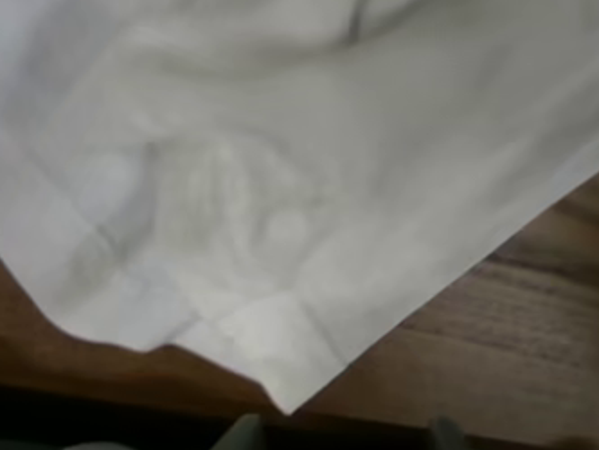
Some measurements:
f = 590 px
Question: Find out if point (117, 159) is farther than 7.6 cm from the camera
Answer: yes

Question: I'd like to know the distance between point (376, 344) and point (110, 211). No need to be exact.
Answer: 9 cm

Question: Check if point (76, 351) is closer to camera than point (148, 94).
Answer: no

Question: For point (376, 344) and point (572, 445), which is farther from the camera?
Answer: point (572, 445)

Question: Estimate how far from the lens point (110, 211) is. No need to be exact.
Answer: 15 cm

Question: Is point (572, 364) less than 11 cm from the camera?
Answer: no

